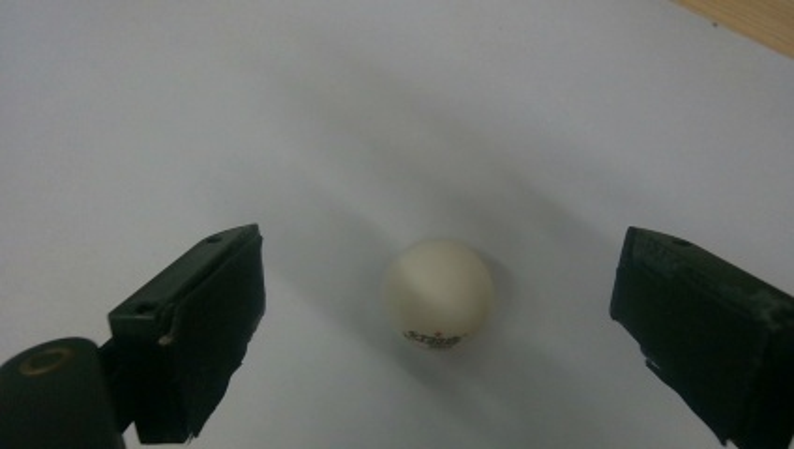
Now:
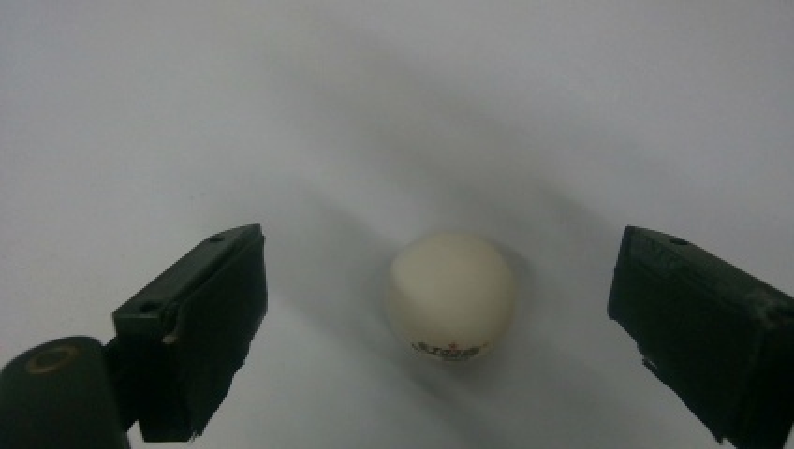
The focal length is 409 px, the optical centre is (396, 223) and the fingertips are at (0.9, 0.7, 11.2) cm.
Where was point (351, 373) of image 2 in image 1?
[349, 360]
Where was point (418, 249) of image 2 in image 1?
[413, 253]
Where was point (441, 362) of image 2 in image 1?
[427, 349]
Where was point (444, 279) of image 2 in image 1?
[433, 277]
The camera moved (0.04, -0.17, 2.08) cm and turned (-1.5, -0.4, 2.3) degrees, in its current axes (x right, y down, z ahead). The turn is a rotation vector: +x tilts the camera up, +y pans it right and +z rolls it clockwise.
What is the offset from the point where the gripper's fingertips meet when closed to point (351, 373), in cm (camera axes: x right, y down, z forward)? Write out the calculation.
Match in image 1: (349, 360)
Lens distortion: small
Without the rotation = (349, 360) rotated by (1.5, 0.4, -2.3) degrees = (358, 350)
Shift in y = 350 − 373 = -23 px
Pixels from centre = 350 − 223 = 127 px
Depth = (focal length × move down − pixels from centre × move ahead) ÷ shift = (409 × (-0.17) − 127 × 2.08) ÷ (-23) = (-69.53 − 264.16) ÷ (-23) = -333.69 ÷ (-23) = 14.5 cm
Right of the camera = (x − centre x) × depth ÷ focal length = (351 − 396) × 14.5 ÷ 409 = -1.6 cm
Down from the camera = (y − centre y) × depth ÷ focal length = (373 − 223) × 14.5 ÷ 409 = 5.3 cm
From the fingertips = (right, down, depth) − fingertips = (-1.6, 5.3, 14.5) − (0.9, 0.7, 11.2) = (-2.5, 4.6, 3.3) cm
Would the fingertips close on that exact spot? no
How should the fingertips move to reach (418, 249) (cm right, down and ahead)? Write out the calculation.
Match in image 1: (413, 253)
Lens distortion: small
Without the rotation = (413, 253) rotated by (1.5, 0.4, -2.3) degrees = (417, 242)
Shift in y = 242 − 249 = -7 px, too small to triangulate
Estimated depth ≈ 12.0 cm
Right of the camera = (x − centre x) × depth ÷ focal length = (418 − 396) × 12.0 ÷ 409 = 0.6 cm
Down from the camera = (y − centre y) × depth ÷ focal length = (249 − 223) × 12.0 ÷ 409 = 0.8 cm
From the fingertips = (right, down, depth) − fingertips = (0.6, 0.8, 12.0) − (0.9, 0.7, 11.2) = (-0.3, 0.1, 0.8) cm
Would the fingertips close on that exact spot? maybe
